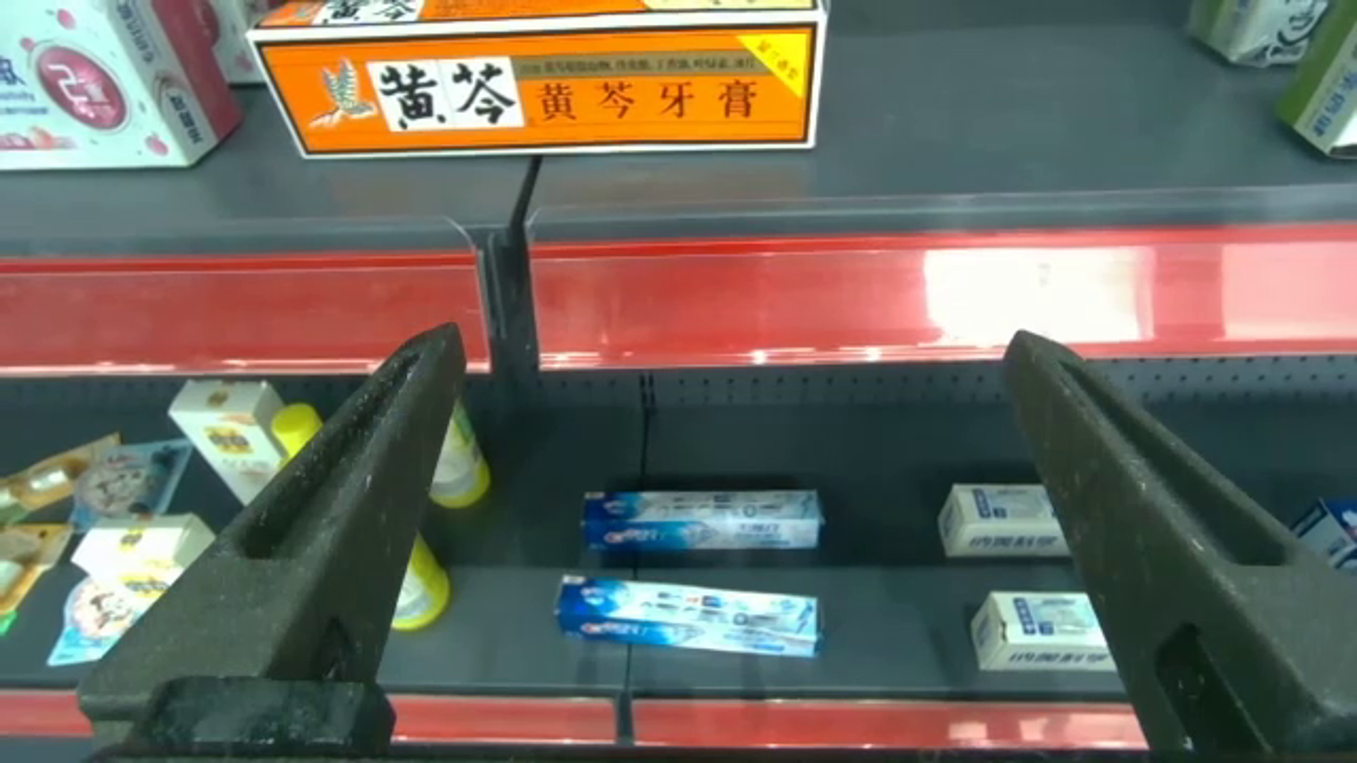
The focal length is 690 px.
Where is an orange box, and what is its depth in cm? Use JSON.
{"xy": [541, 81], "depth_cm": 23.2}
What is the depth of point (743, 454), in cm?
67.0
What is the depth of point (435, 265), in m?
0.220
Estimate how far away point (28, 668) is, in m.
0.552
